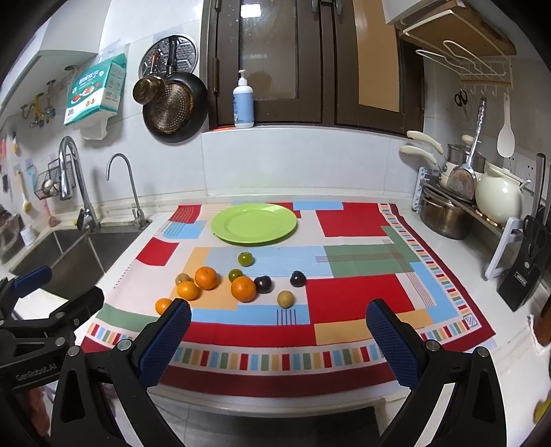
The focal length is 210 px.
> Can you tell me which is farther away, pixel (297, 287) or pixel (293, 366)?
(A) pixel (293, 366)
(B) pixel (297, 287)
B
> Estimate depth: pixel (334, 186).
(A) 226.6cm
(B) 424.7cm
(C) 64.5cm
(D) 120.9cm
C
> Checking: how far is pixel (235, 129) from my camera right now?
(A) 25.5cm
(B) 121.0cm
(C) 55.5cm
C
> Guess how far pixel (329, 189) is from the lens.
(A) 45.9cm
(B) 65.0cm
B
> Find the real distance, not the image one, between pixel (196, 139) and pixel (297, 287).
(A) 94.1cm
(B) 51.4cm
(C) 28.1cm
B
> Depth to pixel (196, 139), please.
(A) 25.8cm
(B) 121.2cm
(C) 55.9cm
C
